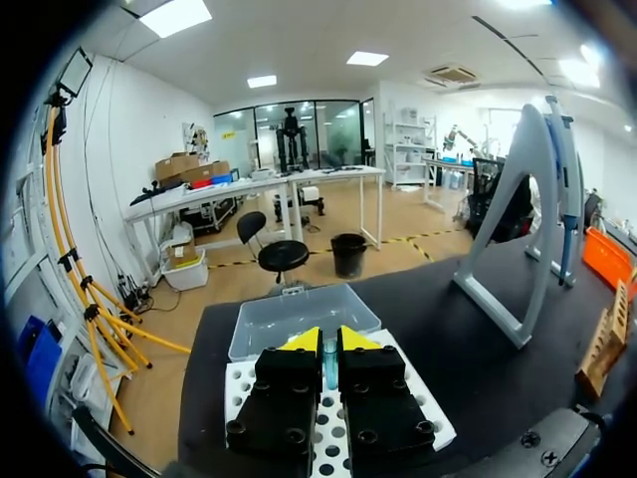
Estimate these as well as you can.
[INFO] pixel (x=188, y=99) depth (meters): 2.62
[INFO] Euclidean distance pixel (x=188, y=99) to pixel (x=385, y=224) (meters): 4.30
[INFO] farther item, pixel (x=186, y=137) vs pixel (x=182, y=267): pixel (x=186, y=137)
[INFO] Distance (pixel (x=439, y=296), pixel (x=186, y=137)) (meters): 4.27
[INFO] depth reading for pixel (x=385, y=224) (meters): 2.51
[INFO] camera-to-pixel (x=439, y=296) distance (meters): 0.27
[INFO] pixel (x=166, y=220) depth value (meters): 2.17
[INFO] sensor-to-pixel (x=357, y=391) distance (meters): 0.06
